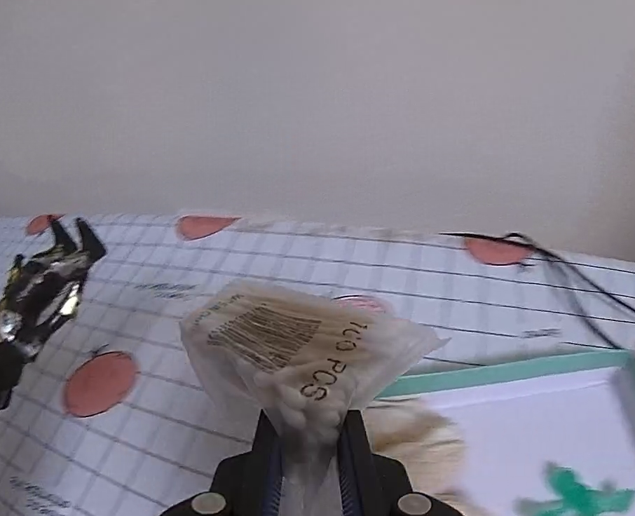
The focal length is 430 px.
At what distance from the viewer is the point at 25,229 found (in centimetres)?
52.8

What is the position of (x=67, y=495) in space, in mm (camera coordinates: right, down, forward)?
(-169, 155, 222)

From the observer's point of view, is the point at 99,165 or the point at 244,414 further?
the point at 99,165

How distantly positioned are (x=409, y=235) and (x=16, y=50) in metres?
0.547

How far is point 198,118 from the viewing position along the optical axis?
425 millimetres

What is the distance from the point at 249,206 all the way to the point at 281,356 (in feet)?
1.187

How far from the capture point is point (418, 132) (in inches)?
14.74

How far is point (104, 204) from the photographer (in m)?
0.533

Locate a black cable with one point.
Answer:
(611, 297)

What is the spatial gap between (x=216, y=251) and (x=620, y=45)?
41.3 cm

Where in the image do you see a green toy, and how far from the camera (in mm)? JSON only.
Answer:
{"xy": [573, 504], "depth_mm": 179}

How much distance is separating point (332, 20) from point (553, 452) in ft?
1.186

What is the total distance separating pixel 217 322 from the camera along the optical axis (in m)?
0.139

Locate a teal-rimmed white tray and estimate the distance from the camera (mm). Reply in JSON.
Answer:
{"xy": [507, 371], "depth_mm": 235}

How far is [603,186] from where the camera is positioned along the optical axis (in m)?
0.339

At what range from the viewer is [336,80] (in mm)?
367

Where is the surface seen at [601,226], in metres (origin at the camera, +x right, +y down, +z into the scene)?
(0.280, -0.039, 0.361)

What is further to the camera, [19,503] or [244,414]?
[19,503]

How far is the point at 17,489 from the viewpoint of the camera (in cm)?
22.5
